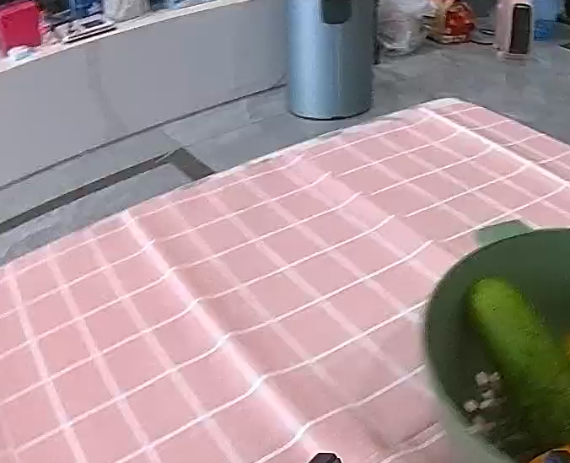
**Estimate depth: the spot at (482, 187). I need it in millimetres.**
544 mm

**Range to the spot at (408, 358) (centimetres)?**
37.7 cm

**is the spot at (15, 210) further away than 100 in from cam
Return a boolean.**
false

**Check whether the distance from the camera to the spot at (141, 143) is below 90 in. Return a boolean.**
true

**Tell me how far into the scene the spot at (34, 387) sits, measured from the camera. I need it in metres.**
0.391 m

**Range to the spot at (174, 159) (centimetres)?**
160.8 cm

